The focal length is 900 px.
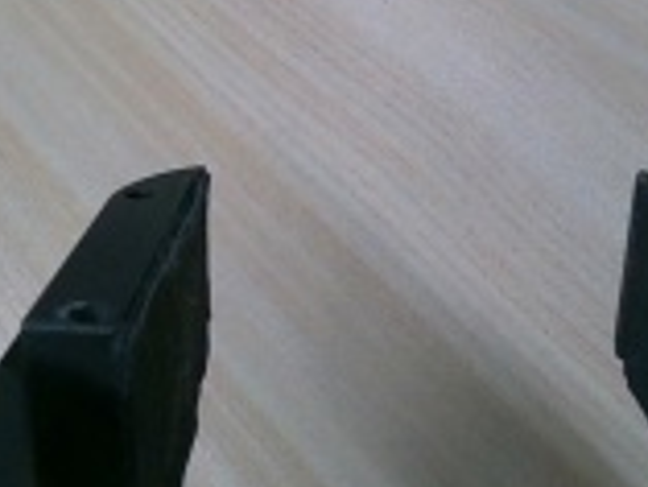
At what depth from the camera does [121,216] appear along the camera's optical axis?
3.50 inches

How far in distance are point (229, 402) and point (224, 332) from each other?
0.011m

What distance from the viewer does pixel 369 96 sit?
0.156 m

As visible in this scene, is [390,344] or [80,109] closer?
[390,344]

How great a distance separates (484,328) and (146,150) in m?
0.068

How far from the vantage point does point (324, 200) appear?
5.94 inches

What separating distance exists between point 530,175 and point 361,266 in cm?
3.1

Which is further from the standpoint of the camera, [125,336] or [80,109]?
[80,109]

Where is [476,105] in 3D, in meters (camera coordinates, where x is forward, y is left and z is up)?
(0.152, -0.026, 0.024)

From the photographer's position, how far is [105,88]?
168 millimetres

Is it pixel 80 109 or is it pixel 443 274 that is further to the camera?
pixel 80 109

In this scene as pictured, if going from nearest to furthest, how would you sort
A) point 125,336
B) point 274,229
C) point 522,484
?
1. point 125,336
2. point 522,484
3. point 274,229

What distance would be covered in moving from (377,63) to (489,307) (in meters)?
0.049

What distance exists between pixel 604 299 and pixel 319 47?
67mm

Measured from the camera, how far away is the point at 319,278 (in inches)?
5.76

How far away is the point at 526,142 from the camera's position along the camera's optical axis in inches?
5.82

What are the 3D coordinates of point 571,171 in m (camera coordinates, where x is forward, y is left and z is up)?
(0.144, -0.040, 0.012)

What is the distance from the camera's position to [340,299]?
144 millimetres

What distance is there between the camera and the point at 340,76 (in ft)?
0.522

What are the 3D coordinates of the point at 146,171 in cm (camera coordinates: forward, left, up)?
(16.0, 3.2, 1.3)

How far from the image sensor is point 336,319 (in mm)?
143

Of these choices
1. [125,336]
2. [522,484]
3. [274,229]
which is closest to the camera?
[125,336]
